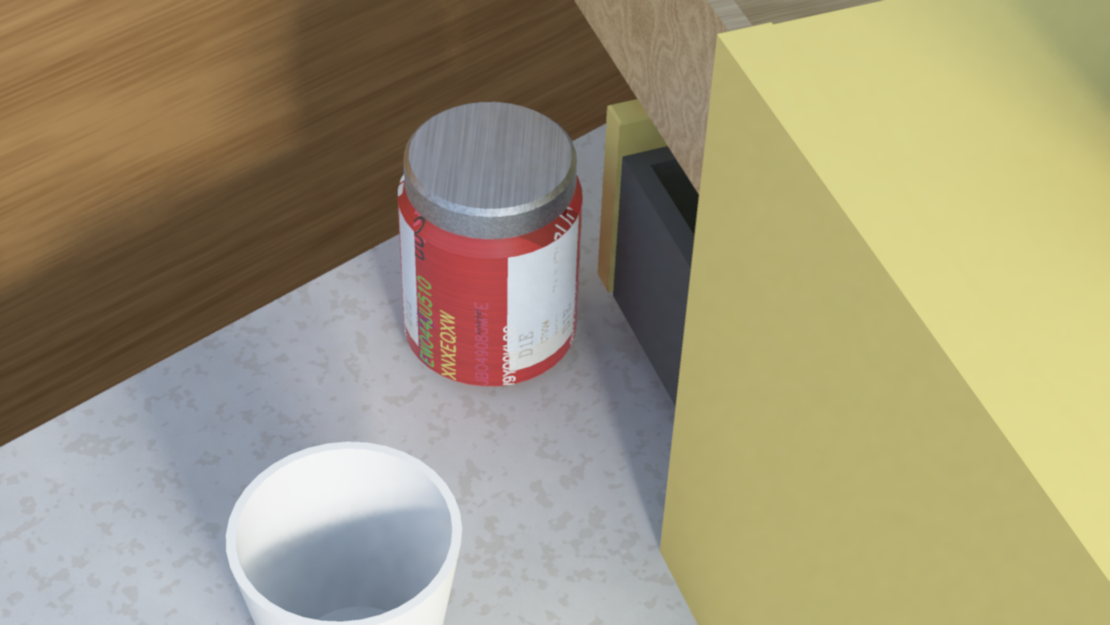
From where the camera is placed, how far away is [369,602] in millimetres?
643

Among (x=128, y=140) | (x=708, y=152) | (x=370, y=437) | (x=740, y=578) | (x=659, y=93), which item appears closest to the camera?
(x=708, y=152)

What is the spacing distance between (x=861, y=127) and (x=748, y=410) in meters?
0.108

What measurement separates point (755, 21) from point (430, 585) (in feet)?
0.836

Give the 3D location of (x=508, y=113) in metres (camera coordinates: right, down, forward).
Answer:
(-0.018, -0.076, 0.693)

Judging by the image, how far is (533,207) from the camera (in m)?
0.658

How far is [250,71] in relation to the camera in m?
0.894

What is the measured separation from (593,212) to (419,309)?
0.124 metres

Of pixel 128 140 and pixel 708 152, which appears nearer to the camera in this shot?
pixel 708 152

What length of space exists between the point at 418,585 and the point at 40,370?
0.366 metres

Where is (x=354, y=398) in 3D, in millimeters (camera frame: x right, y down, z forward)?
(-79, 34, 718)

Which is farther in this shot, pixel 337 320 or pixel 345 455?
pixel 337 320

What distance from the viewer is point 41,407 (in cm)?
93.2

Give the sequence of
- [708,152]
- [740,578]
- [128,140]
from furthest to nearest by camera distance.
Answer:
[128,140]
[740,578]
[708,152]

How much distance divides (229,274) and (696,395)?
0.441 m

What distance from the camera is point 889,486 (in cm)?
46.6

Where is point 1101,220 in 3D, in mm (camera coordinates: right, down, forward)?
(136, -23, 453)

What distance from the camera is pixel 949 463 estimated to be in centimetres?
43.1

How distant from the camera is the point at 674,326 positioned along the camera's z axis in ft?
2.218

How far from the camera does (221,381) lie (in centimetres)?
72.3

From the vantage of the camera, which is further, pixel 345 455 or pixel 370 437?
pixel 370 437

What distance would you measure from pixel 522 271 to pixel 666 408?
0.089 m

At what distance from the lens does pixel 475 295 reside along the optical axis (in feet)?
2.232
